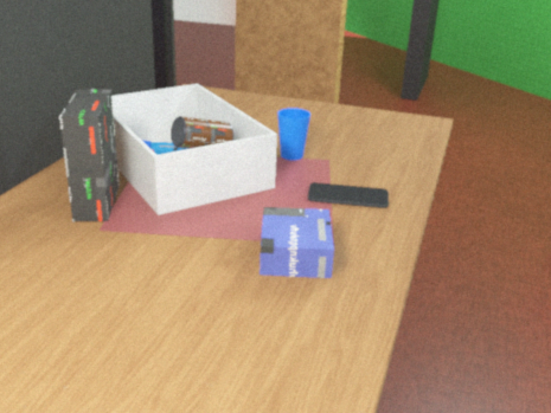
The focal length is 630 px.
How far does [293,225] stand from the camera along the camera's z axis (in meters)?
1.068

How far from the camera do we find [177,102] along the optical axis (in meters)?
1.533

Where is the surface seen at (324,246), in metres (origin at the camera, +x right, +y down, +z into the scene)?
(0.076, 0.064, 1.011)

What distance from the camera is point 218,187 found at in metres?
1.244

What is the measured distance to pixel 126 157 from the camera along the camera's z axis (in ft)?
4.278

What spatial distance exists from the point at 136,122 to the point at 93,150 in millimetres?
415

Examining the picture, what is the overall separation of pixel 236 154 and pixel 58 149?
0.587m

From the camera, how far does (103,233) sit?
1.129 m

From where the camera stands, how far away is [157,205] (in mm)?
1190

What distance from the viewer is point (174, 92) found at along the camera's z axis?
4.984 ft

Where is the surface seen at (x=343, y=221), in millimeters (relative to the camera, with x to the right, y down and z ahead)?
(127, 29, 1203)

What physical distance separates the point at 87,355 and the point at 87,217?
0.374 m

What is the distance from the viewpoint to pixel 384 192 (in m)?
1.301

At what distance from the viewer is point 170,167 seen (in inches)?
45.94

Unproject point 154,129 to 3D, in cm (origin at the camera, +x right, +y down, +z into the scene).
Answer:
(-29.7, -18.9, 153.2)

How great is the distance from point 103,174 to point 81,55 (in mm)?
608

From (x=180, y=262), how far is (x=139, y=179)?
0.272 meters
